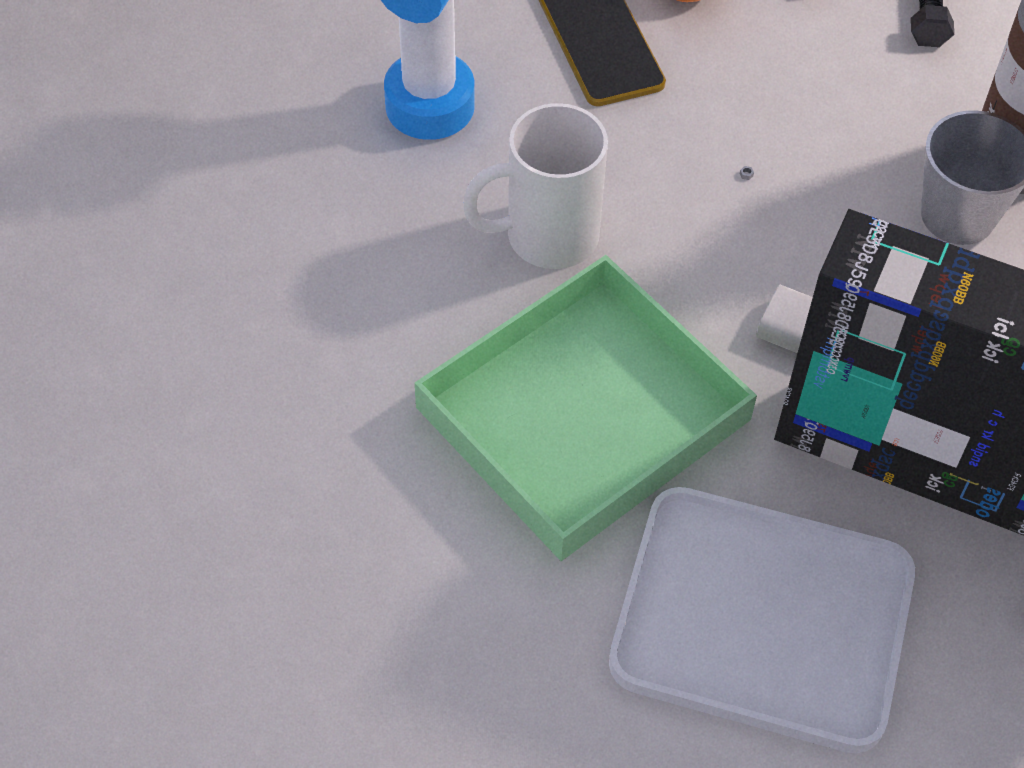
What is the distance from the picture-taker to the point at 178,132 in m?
1.361

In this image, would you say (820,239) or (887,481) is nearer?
(887,481)

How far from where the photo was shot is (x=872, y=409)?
1.129 m

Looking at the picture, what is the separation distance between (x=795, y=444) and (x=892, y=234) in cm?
19.9

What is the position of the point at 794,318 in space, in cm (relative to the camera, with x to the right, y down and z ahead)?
(20.7, -4.8, 124.1)

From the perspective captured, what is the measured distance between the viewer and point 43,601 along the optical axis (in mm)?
1132

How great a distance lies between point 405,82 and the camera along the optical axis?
1336 mm

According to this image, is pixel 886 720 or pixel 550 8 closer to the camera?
pixel 886 720

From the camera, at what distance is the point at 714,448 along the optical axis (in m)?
1.204

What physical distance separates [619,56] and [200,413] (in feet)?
1.529

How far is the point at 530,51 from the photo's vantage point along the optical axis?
141.4 cm

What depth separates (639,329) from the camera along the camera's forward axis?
125.7 centimetres

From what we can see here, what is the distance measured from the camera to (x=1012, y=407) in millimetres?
1065

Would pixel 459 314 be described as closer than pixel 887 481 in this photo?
No

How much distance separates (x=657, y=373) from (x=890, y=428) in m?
0.181

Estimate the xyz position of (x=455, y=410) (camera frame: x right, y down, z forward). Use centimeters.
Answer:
(-4.0, 1.9, 121.6)

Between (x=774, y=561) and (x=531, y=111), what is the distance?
36.8 centimetres

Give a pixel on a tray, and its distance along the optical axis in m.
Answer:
(765, 619), 1.128 m
